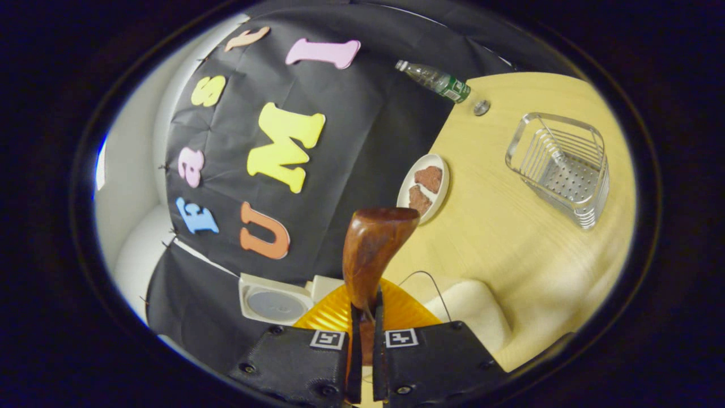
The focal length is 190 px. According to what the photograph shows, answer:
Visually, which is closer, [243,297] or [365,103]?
[243,297]

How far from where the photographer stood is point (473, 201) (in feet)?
1.00

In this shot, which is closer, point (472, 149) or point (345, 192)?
point (472, 149)

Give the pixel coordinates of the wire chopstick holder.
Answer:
(563, 168)

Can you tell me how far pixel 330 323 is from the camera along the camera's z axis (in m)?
0.08

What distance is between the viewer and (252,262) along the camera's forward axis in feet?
2.77

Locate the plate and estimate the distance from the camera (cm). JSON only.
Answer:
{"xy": [424, 187], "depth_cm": 48.2}

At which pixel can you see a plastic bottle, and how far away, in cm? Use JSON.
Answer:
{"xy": [436, 79], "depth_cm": 25.5}

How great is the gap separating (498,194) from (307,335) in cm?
33.0

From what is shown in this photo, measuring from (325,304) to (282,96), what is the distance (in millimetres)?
745

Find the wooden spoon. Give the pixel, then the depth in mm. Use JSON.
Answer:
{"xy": [371, 254], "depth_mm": 80}

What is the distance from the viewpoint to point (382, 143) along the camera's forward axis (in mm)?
590

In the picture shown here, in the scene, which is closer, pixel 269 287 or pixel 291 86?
pixel 269 287

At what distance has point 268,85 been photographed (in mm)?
482

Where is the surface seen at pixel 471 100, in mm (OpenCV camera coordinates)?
(236, -265, 269)

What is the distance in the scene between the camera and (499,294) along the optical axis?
16.9 centimetres

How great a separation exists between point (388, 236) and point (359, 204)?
630 millimetres

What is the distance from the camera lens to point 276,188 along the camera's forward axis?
27.59 inches

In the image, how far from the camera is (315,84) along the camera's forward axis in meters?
0.48

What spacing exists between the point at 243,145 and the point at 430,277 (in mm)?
848

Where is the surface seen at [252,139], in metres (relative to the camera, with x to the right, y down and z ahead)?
(-0.453, -0.326, 0.602)
